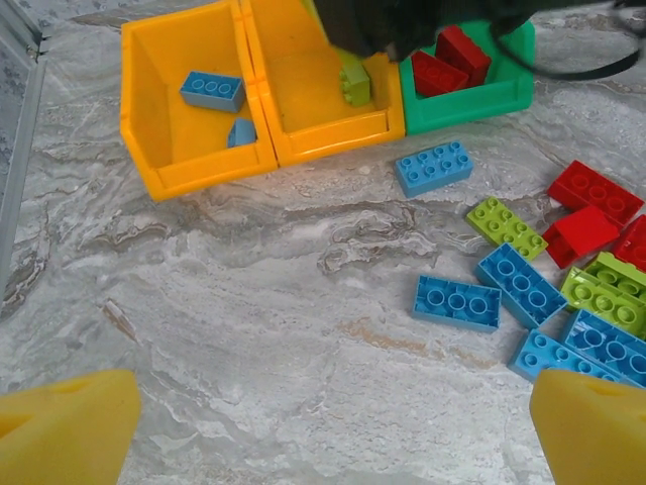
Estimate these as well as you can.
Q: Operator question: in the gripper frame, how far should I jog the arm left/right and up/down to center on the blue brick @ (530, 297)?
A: Go 6.1 inches to the right and 3.9 inches down.
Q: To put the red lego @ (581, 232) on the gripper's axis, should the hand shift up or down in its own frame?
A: In the gripper's own frame, pointing straight at the red lego @ (581, 232) requires the gripper to move down.
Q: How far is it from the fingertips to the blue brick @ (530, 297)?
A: 10.4 inches away.
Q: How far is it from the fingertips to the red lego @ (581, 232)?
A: 11.6 inches away.
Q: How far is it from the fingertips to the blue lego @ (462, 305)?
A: 9.2 inches away.
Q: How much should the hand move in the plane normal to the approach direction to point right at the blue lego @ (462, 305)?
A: The in-plane displacement from the gripper axis to the blue lego @ (462, 305) amounts to 3.9 inches to the right and 4.0 inches down.
